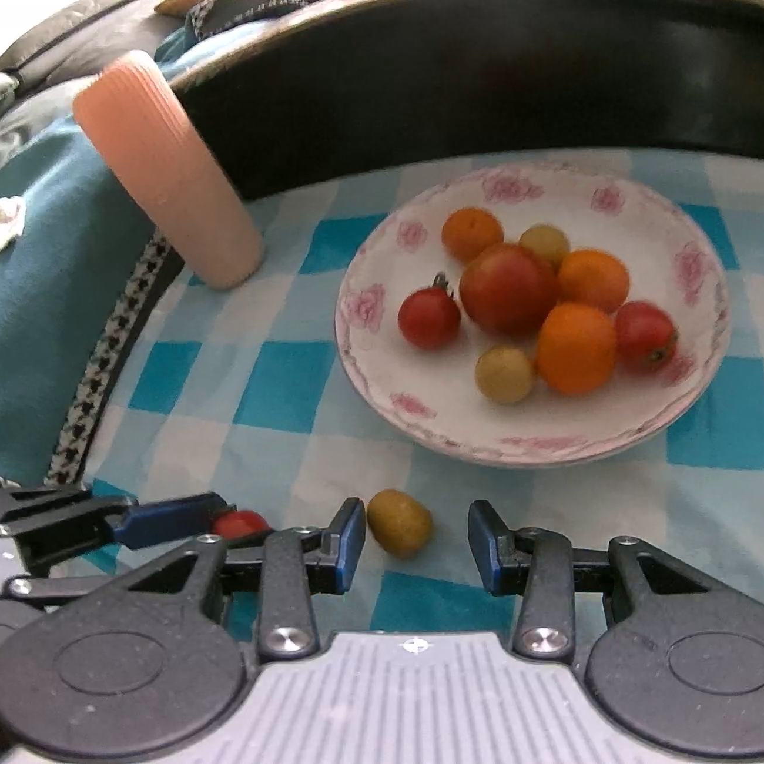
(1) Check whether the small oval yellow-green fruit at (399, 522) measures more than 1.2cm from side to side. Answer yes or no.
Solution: yes
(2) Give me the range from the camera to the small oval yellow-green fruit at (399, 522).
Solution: ~13.9cm
